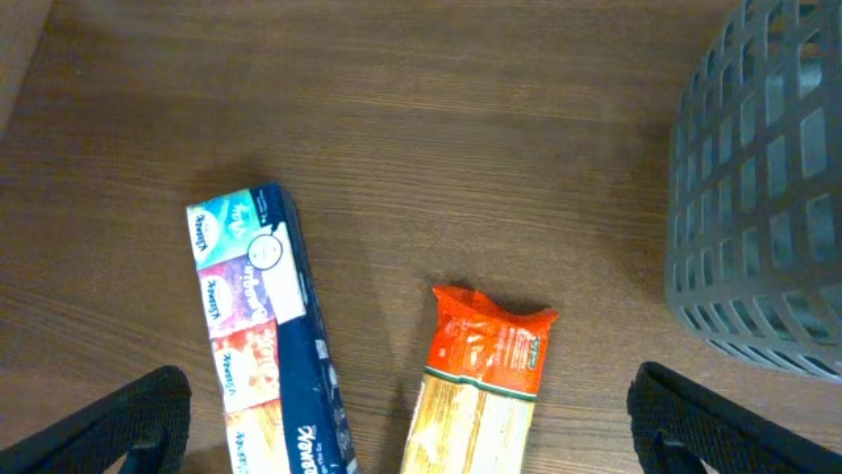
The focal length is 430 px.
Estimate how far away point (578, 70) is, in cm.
39.2
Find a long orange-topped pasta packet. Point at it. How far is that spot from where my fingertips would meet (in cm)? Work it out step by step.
Where the fingertips would meet: at (417, 389), depth ≈ 9.5 cm
Long orange-topped pasta packet: at (471, 420), depth ≈ 29.9 cm
Forward = object depth - fingertip depth = 29.9 - 9.5 = 20.4 cm
Right of the fingertips ≈ 3.6 cm
Down from the fingertips ≈ 9.5 cm
Distance = √(forward² + right² + down²) = √(20.4² + 3.6² + 9.5²) = 22.8 cm
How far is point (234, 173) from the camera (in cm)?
40.3
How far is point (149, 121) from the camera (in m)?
0.427
